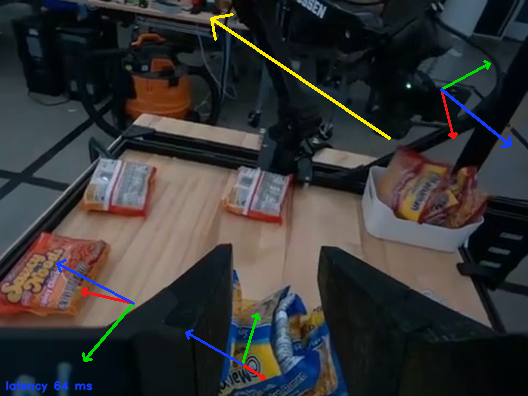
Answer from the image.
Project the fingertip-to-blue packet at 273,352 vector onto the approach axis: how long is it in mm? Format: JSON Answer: {"estimate_mm": 178}
